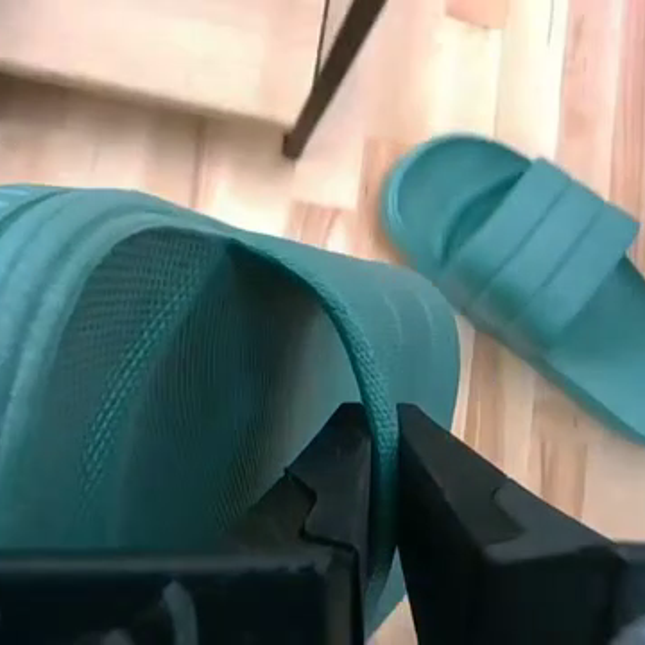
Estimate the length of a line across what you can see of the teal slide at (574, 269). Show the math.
Actual size: about 10.2 cm
Opposite edges: (514, 350), (619, 212)
Size in pixels = sqrt((619 - 514)^2 + (350 - 212)^2) = 173 px
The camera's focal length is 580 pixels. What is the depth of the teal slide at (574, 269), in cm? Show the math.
Distance from the camera = focal length * actual size / size in pixels = 580 * 10.2 / 173 = 34.2 cm
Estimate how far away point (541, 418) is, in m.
0.386
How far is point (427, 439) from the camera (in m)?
0.088
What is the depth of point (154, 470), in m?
0.110
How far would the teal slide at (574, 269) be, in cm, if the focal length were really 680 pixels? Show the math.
Distance from the camera = focal length * actual size / size in pixels = 680 * 10.2 / 173 = 40.1 cm
